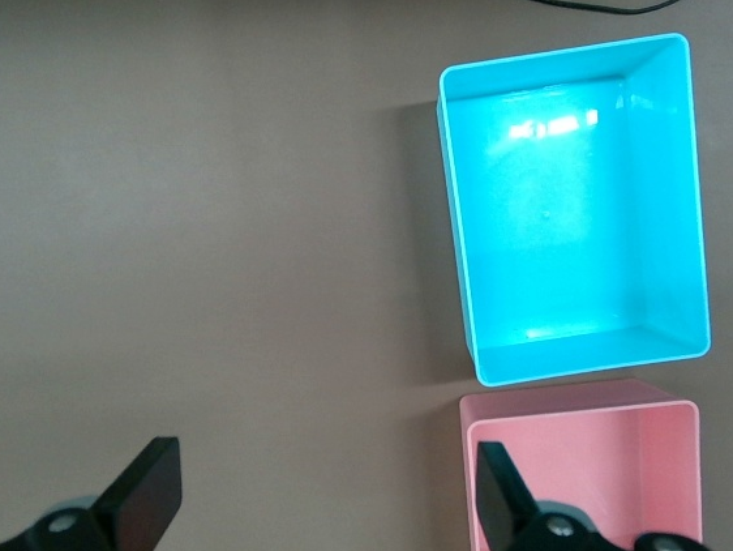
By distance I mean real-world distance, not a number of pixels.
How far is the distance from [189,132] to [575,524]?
0.577 m

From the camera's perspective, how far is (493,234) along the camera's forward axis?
593mm

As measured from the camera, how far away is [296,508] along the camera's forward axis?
63.5 centimetres

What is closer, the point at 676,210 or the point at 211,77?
the point at 676,210

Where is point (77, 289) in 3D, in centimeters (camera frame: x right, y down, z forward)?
(-34.7, 1.6, 60.2)

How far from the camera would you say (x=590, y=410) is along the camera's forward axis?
0.520m

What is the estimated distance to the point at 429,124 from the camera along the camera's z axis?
577mm

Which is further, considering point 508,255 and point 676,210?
point 508,255

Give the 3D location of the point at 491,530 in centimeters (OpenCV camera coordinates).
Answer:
(3.2, 6.6, 13.1)

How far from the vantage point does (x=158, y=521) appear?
0.135 meters

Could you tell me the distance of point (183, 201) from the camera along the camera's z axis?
58.9 centimetres

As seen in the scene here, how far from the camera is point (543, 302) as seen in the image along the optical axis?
1.974 ft

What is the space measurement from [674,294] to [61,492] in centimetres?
76.5

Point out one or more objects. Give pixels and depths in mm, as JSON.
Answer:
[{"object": "blue bin", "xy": [461, 253], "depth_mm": 515}]

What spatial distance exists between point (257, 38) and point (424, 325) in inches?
15.08

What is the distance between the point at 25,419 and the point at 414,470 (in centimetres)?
48.6

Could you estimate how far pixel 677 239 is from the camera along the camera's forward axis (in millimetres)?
524

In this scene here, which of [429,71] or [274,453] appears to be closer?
[429,71]
